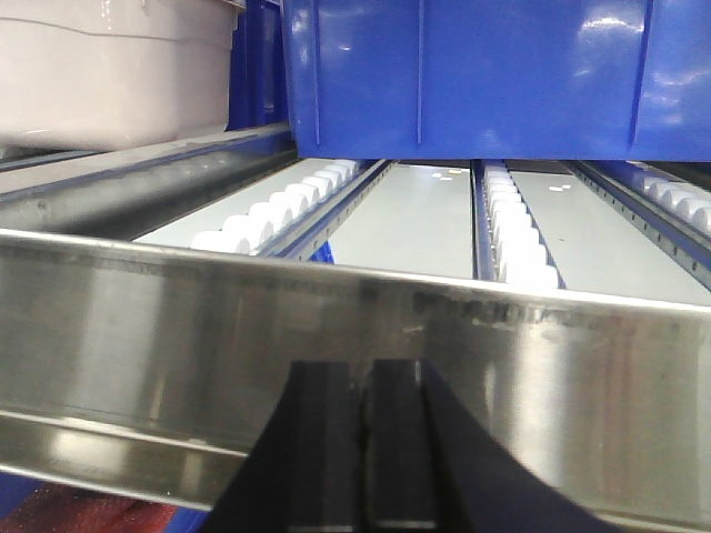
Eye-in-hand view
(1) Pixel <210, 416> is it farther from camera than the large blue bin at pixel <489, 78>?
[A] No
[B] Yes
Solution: A
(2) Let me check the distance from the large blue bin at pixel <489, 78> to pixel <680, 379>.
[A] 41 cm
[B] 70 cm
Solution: A
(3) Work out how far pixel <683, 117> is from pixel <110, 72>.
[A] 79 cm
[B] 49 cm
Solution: B
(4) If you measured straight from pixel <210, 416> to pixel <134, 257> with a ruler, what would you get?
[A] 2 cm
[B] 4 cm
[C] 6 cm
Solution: C
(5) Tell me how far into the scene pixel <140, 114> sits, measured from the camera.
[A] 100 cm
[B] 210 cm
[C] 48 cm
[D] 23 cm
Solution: C
